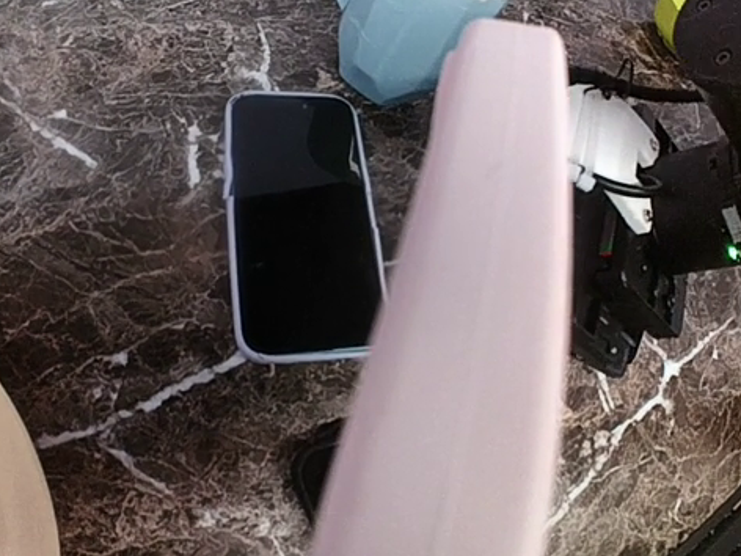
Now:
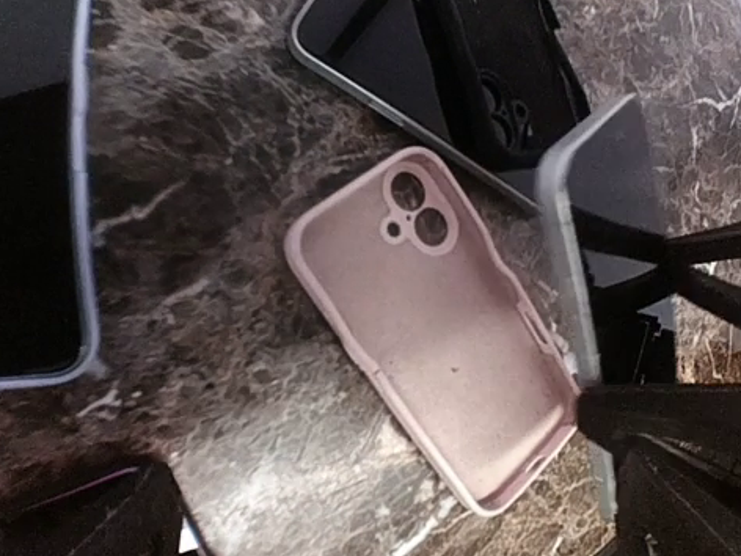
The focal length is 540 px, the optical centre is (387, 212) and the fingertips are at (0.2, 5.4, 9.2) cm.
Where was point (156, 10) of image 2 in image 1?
[393, 137]
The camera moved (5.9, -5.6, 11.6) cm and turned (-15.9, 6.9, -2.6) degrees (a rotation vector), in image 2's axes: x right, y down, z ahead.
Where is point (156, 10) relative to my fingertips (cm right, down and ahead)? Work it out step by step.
Same point in image 1: (393, 137)
Lens distortion: too large to triangulate
Estimated depth ≈ 18.6 cm
Right of the camera ≈ -8.9 cm
Down from the camera ≈ -7.8 cm
From the fingertips = (right, down, depth) − fingertips = (-8.9, -7.8, 18.6) − (0.2, 5.4, 9.2) = (-9.1, -13.2, 9.4) cm
Between the fingers? no
